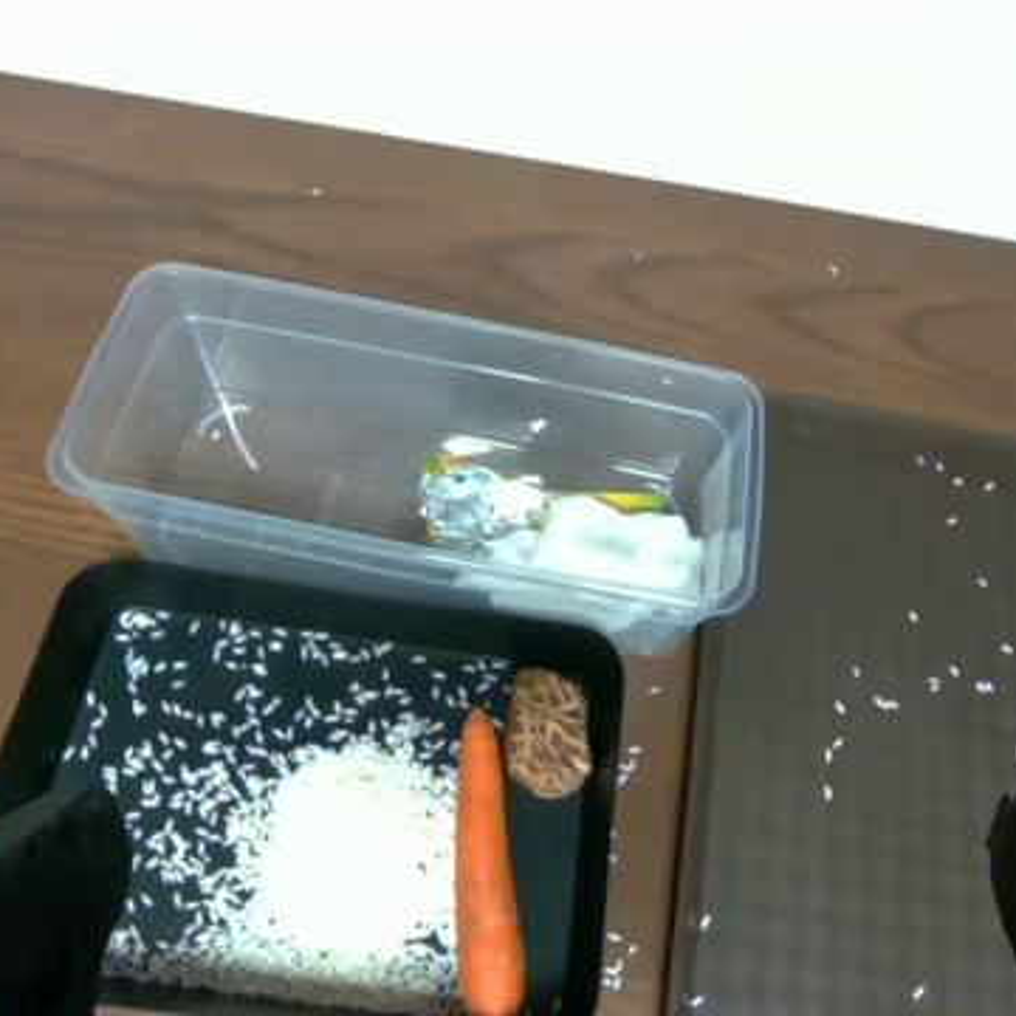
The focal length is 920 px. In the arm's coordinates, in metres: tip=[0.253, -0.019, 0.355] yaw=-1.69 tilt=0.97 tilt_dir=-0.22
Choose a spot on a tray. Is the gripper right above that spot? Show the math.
Tray: pixel (833, 901)
Spot straight below the gripper: (453, 970)
Error right in the image: about 0.182 m
Error up in the image: about 0.032 m
Image right, in the arm's axes = (cos(yaw), sin(yaw)) = (cos(-1.69), sin(-1.69)) = (-0.119, -0.993)
Image up, in the arm's axes = (-sin(yaw), cos(yaw)) = (0.993, -0.119)
Move = error right * image right + error up * image up = 0.182 * (-0.119, -0.993) + 0.032 * (0.993, -0.119) = (0.010, -0.185) m
Target = tip + move = (0.253, -0.019) + (0.010, -0.185) = (0.263, -0.204) m
Length of the move = sqrt(0.010^2 + (-0.185)^2) = 0.185 m
Lined up (within 0.02 m)? 0.185 >= 0.02, so no
